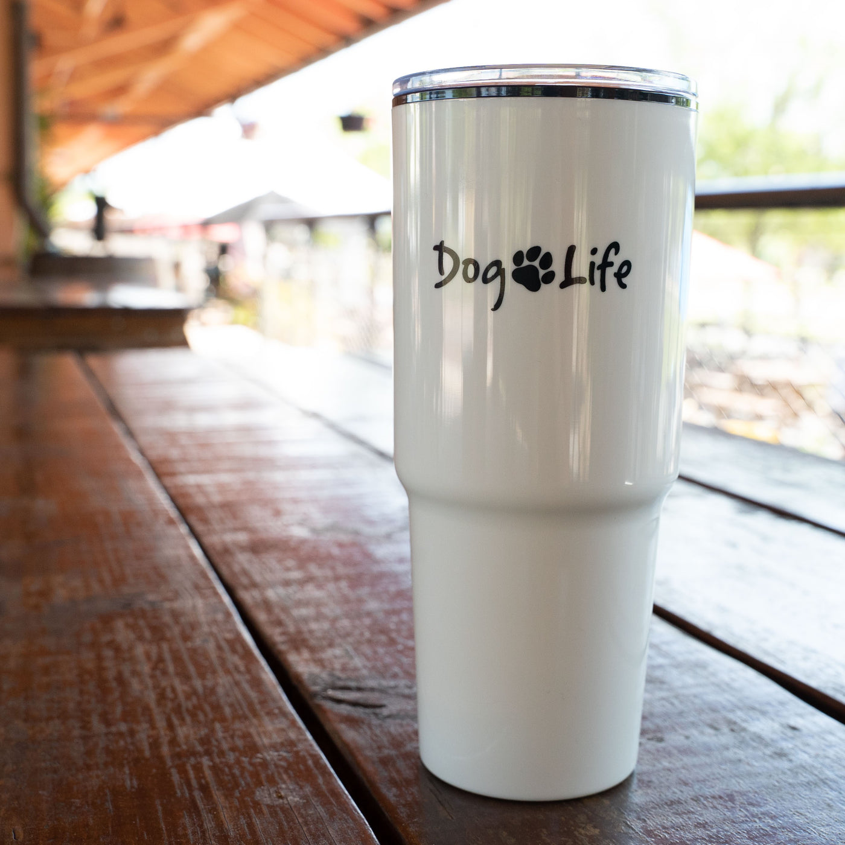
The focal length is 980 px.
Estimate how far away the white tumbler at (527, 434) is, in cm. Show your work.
Opposite edges: (541, 64), (541, 799)
Physical span ~ 21.4 cm
Span in pixels = 799 - 64 = 735 px
Distance = focal length * physical span / span in pixels = 980 * 21.4 / 735 = 28.5 cm
